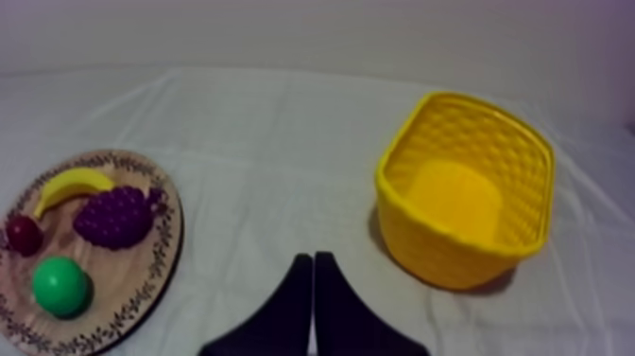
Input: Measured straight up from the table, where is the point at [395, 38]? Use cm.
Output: 7.4
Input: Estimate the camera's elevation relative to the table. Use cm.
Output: 34.8
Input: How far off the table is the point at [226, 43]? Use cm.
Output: 4.2
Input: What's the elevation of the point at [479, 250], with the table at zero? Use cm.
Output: 9.7
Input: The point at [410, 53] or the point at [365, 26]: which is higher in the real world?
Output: point at [365, 26]
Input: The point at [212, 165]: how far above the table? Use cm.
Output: 0.0
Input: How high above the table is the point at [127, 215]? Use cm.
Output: 4.5
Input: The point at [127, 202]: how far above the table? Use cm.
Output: 5.0
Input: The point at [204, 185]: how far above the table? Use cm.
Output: 0.0
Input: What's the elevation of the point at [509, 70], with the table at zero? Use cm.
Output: 5.3
